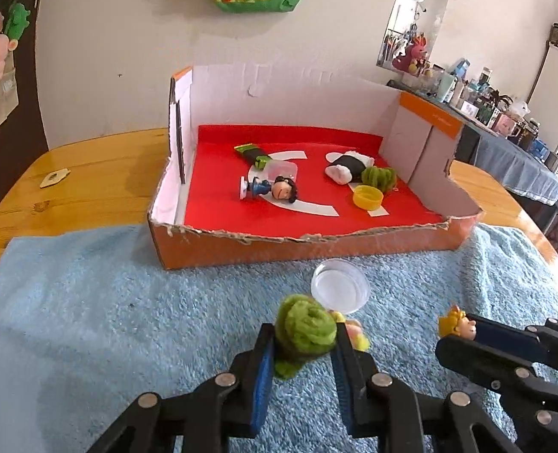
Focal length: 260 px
Depth estimate for the green fuzzy ball at x=304, y=335, please. Give it in metres. Round it. Number only. 0.09
Give me the range from the camera to the blue towel at x=131, y=310. Give it in metres. Round it. Number only. 0.15
Report the depth value at pixel x=287, y=251. Give it in metres. Round it. Number only. 0.17
depth from camera for pixel x=198, y=78
Give it in metres. Round it. Number only. 0.26
How far is the green fuzzy ball at x=304, y=335 away from the blue towel at x=131, y=310? Give it in metres. Round it. Number only. 0.12
what is distance of pixel x=466, y=98 to the camera
Give it in metres. Round it. Number only. 0.97
what is distance between pixel x=272, y=110 and pixel x=138, y=216
Give it in metres. Round it. Number only. 0.20
